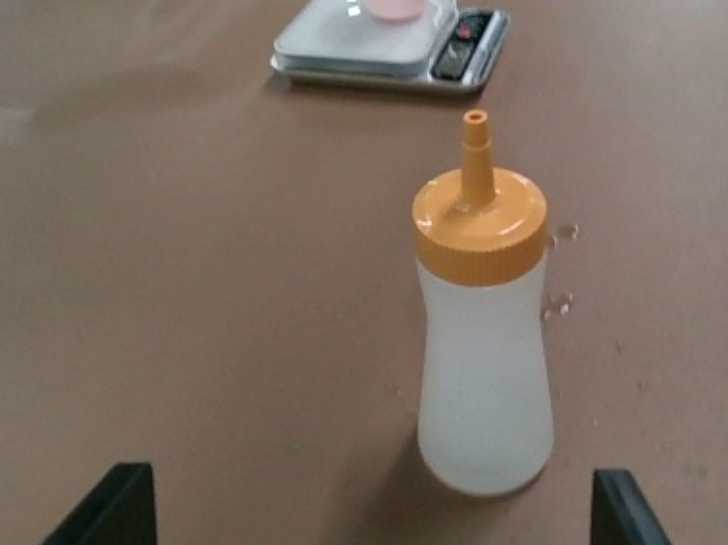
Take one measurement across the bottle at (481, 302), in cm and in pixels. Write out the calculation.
Actual span ≈ 4.7 cm
Endpoints: (426, 304), (540, 301)
Span in the image = √((540 - 426)² + (304 - 301)²) = 114 px
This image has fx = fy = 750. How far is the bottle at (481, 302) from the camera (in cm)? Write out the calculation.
Distance from the camera = focal length × actual span / span in the image = 750 × 4.7 / 114 = 30.9 cm
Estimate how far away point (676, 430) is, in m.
0.390
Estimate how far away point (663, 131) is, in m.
0.600
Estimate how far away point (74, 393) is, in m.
0.431
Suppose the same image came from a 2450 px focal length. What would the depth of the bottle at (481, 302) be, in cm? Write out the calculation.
Distance from the camera = focal length × actual span / span in the image = 2450 × 4.7 / 114 = 101.0 cm
